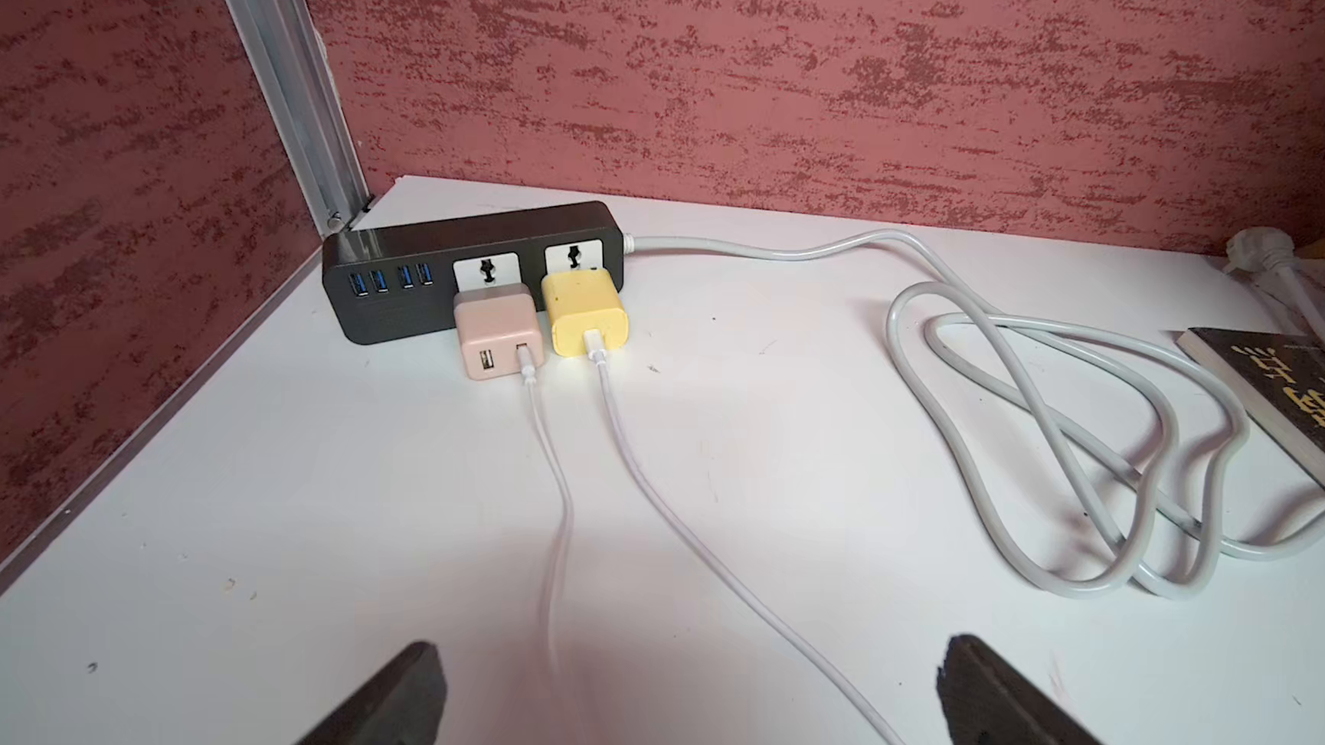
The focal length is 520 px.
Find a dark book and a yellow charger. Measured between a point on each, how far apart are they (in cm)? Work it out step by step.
Dark book: pixel (1272, 387), depth ≈ 31.0 cm
Yellow charger: pixel (583, 302), depth ≈ 28.7 cm
Gap across the image ≈ 41.3 cm
Depth gap = 31.0 - 28.7 = 2.3 cm
Total distance = sqrt(gap across the image^2 + depth gap^2) = sqrt(41.3^2 + 2.3^2) = 41.4 cm
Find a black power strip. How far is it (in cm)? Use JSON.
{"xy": [394, 272], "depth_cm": 26.7}
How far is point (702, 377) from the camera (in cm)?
29.0
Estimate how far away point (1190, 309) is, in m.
0.392
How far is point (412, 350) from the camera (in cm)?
28.5
